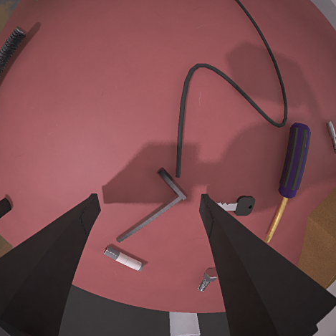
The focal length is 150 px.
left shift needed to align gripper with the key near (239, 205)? No
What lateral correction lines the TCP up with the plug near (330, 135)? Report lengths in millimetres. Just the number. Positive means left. -217
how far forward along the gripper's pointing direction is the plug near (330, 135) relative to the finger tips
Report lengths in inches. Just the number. 0.4
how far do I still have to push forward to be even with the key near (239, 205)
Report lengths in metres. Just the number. 0.005
